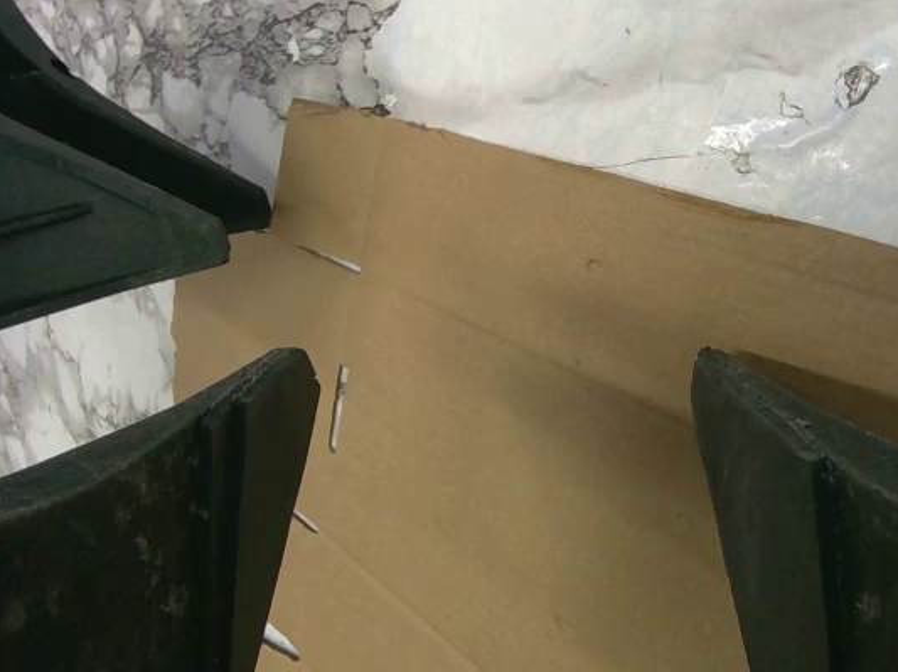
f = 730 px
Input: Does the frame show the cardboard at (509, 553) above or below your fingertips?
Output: below
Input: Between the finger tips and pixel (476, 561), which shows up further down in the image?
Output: pixel (476, 561)
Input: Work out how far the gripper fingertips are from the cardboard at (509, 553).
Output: 2.7 inches
